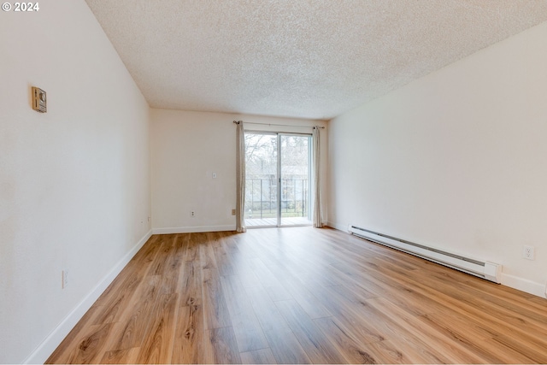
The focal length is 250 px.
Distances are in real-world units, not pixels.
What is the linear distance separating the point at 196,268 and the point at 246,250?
0.92 meters

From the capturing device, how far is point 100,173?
7.32 feet

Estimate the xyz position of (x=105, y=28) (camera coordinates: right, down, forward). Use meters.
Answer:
(-1.55, -1.42, 2.26)

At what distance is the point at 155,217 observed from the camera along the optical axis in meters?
4.82

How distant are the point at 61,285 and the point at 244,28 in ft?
8.02

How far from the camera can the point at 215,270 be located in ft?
9.36

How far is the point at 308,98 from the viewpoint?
4.17 m

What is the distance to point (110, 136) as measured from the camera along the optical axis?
99.5 inches

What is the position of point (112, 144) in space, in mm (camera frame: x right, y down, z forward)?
(-1693, -395, 2576)

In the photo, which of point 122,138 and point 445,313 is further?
point 122,138

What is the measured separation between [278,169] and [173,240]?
8.36 feet

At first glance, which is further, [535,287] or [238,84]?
[238,84]

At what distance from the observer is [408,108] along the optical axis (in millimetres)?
3547

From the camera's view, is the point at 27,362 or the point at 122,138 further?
the point at 122,138

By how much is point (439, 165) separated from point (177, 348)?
132 inches

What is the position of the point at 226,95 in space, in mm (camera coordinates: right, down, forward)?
(-764, -1429, 4020)

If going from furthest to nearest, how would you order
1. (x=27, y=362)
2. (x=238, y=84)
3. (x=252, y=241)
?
(x=252, y=241) > (x=238, y=84) > (x=27, y=362)

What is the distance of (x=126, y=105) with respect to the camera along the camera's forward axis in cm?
312

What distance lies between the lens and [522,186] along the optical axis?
233 cm

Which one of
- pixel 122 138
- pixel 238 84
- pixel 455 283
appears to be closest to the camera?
pixel 455 283

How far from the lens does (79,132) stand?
1.84 metres

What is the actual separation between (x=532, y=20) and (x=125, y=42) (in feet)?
12.5

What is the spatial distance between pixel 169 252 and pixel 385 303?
2.89 m
